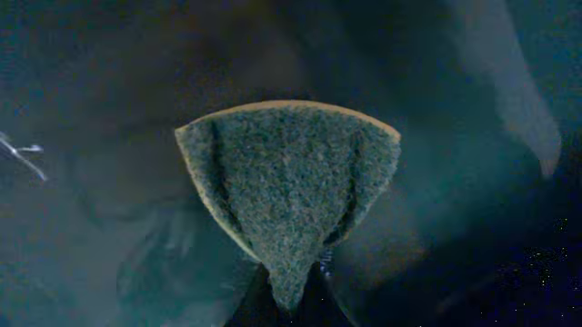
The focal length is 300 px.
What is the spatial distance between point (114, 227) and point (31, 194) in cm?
2.7

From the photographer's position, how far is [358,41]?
0.309 ft

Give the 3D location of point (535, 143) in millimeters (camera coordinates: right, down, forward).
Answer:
(88, -8, 105)

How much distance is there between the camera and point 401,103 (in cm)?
9.9

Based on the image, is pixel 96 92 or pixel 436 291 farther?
pixel 436 291

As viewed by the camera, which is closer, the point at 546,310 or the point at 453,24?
the point at 453,24

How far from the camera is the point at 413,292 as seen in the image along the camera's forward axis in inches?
4.41

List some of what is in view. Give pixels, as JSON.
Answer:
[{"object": "green sponge", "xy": [291, 177]}]

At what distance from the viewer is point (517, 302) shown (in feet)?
0.38

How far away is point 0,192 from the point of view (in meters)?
0.09

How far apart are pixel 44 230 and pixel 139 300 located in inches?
1.54

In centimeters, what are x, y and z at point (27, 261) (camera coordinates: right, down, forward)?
(-8.9, 3.3, 9.8)

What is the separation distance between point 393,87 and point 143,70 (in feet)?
0.26

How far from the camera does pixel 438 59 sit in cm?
9.7

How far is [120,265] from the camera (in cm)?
10.1

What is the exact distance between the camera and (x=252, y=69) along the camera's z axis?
0.306 ft

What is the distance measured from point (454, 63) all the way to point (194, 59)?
3.34 inches
